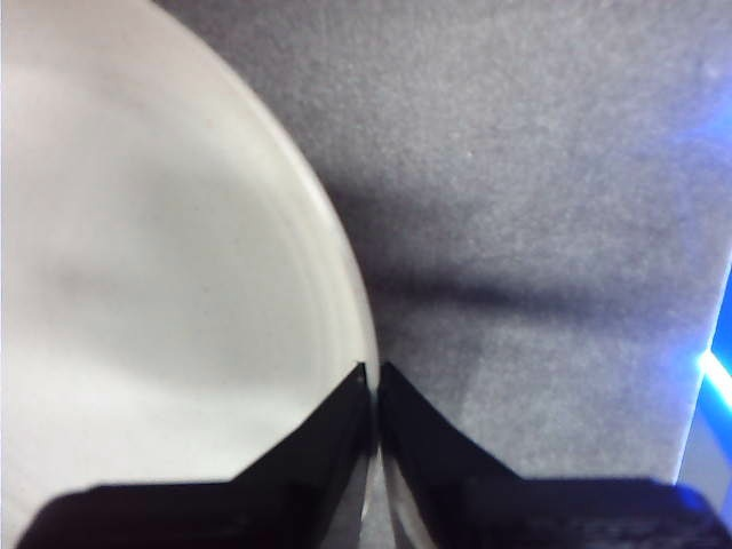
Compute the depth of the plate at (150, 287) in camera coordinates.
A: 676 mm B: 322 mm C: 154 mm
C
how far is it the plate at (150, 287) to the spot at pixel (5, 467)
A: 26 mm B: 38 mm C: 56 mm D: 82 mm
D
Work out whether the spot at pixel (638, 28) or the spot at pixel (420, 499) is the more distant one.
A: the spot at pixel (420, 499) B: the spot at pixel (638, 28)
B
